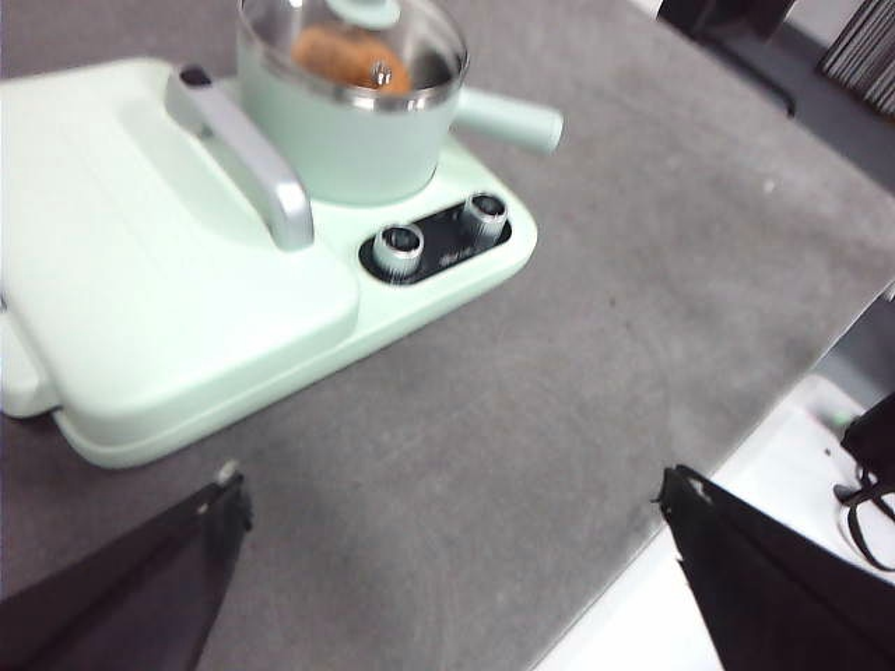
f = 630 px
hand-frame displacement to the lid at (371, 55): 0.060 m to the left / 0.098 m up / 0.365 m forward
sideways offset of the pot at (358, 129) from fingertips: 0.064 m to the left
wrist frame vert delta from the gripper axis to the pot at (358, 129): 0.053 m up
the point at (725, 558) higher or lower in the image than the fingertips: lower
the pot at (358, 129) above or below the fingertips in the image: above
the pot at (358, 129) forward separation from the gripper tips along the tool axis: 0.320 m
